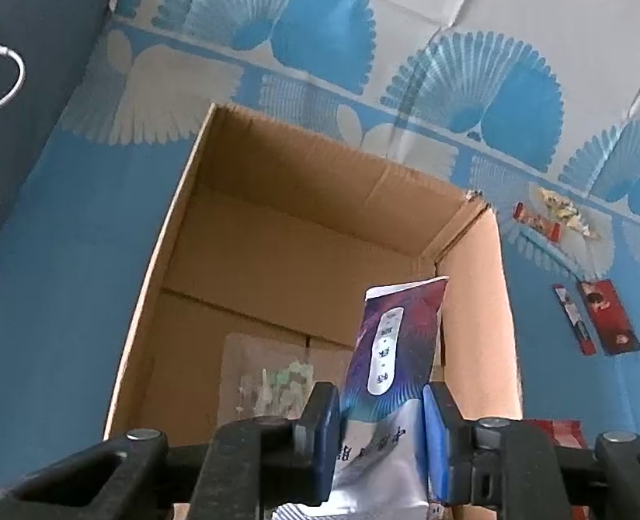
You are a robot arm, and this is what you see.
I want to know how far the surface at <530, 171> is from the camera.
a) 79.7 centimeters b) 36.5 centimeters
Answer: a)
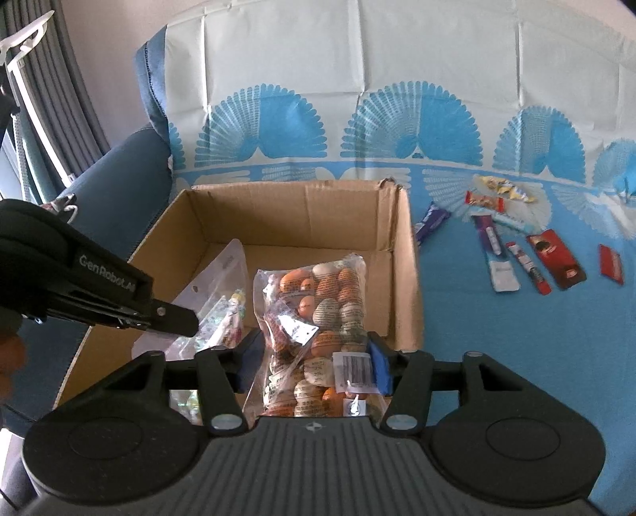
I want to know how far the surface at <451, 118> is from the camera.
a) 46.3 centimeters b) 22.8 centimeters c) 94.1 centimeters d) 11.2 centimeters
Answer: a)
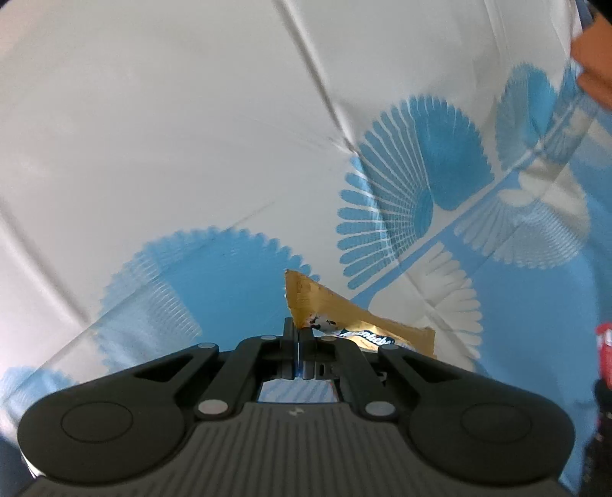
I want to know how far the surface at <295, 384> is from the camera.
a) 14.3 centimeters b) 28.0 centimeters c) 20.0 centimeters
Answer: b)
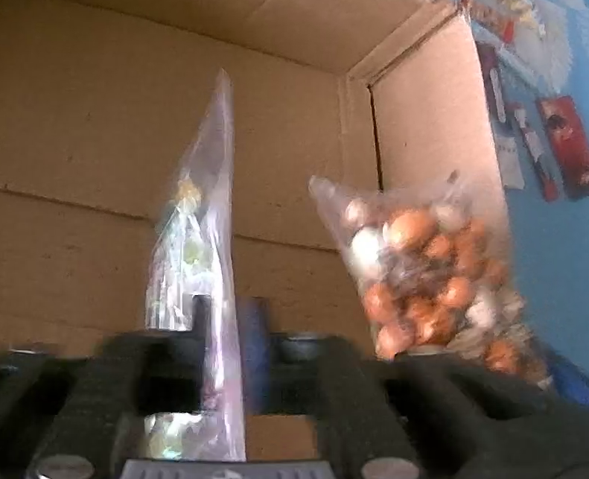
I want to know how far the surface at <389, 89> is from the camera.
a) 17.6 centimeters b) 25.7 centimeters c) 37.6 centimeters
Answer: c)
